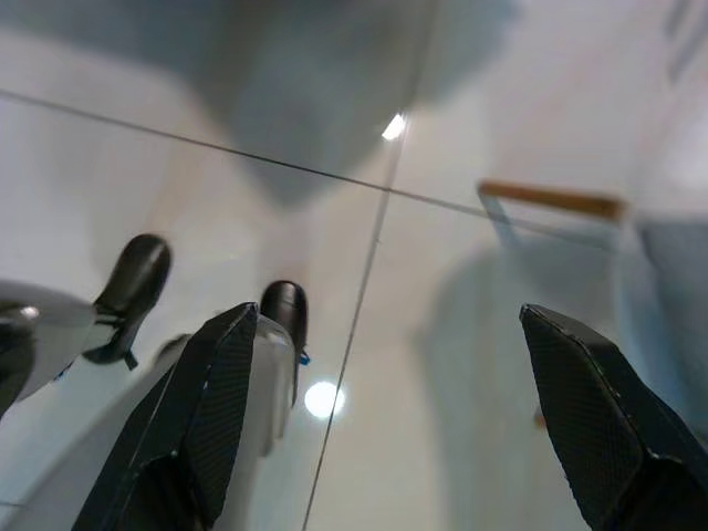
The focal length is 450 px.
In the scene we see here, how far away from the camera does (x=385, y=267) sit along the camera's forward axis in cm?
67.4

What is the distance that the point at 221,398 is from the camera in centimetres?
8.6

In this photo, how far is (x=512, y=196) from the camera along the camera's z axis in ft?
1.966

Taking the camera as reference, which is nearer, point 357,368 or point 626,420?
point 626,420

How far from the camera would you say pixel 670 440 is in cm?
6.8

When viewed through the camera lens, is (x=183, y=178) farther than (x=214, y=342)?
Yes

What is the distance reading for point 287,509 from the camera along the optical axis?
66.2 cm

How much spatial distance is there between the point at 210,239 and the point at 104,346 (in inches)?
7.78

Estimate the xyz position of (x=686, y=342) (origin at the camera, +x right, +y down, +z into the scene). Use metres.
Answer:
(0.186, 0.046, 0.249)

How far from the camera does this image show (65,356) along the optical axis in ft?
1.414

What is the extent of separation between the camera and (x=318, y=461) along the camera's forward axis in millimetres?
667

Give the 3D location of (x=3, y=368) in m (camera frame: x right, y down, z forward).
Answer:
(-0.263, 0.082, 0.335)

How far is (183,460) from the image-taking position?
0.068 meters

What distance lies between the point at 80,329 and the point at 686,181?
0.516 m

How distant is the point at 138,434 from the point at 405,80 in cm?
69.3

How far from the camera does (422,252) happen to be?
0.675 meters

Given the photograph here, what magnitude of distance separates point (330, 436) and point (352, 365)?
0.375ft

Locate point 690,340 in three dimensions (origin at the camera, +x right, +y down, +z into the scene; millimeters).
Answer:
(186, 45, 246)

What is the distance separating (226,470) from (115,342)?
23.31 inches

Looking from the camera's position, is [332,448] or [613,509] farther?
[332,448]

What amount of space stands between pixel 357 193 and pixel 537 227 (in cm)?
28.5
